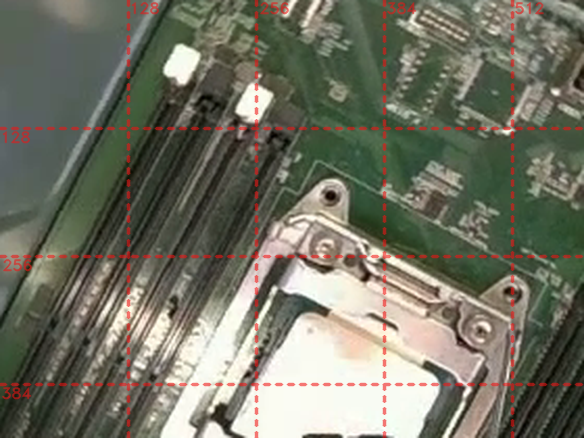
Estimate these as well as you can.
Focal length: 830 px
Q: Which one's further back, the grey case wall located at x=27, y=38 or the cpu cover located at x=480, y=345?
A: The cpu cover.
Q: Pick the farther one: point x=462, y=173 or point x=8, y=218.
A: Point x=462, y=173.
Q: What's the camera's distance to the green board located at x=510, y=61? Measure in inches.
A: About 8.7 in.
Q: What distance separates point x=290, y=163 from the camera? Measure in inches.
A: About 8.8 in.
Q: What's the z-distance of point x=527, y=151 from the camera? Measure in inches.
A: About 8.8 in.
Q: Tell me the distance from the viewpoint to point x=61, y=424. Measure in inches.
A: About 9.1 in.
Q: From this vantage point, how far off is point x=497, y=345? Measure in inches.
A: About 8.9 in.
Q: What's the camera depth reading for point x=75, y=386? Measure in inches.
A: About 9.0 in.
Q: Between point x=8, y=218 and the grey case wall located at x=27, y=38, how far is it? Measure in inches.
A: About 2.4 in.
